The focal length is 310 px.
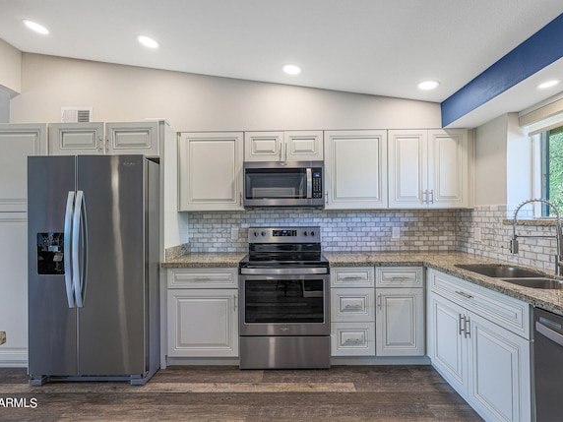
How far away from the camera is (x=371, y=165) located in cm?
296

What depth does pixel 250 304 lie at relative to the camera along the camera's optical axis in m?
2.59

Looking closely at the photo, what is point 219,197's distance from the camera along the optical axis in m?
2.96

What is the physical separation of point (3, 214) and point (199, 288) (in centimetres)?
179

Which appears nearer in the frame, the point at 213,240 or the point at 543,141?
the point at 543,141

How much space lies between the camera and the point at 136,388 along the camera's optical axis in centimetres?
236

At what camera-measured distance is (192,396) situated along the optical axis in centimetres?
224

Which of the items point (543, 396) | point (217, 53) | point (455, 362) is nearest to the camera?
point (543, 396)

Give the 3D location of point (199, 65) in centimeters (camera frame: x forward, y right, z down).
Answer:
(281, -74, -132)

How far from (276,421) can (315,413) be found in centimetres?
27

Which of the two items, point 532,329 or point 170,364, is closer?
point 532,329

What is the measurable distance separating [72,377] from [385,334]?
2.54m

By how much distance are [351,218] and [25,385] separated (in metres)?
3.11

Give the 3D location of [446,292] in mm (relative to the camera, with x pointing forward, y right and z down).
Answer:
(2266, 1202, 595)

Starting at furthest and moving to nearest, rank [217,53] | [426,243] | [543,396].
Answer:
[426,243] > [217,53] > [543,396]

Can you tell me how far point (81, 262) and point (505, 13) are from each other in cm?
311

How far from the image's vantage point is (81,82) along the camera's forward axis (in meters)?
3.01

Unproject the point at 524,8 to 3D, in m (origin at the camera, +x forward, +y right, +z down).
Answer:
(1.58, 1.24, -1.03)

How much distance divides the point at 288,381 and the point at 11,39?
12.4 feet

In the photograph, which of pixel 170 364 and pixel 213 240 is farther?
pixel 213 240

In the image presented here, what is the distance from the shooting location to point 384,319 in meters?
2.62

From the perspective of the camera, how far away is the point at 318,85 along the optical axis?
293 centimetres

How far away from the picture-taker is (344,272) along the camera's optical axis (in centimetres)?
264
